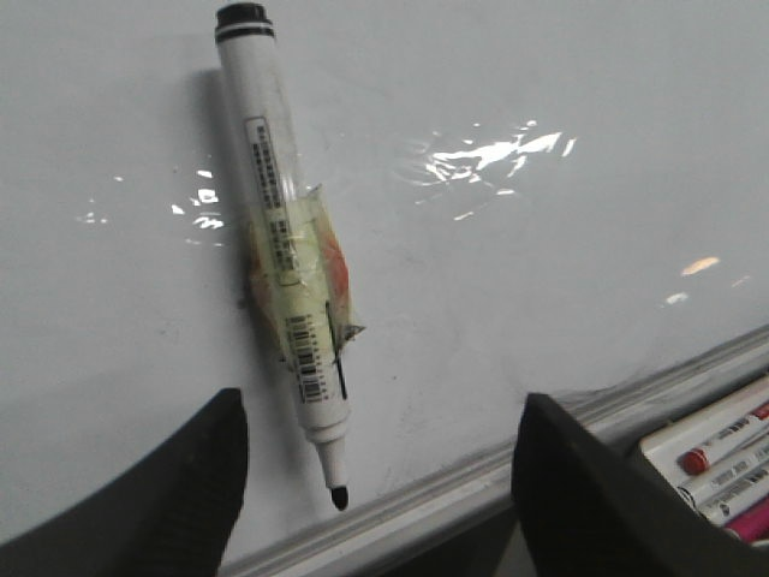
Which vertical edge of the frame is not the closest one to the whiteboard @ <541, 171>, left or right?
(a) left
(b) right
(a) left

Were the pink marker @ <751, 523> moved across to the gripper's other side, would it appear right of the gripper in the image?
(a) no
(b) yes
(a) no

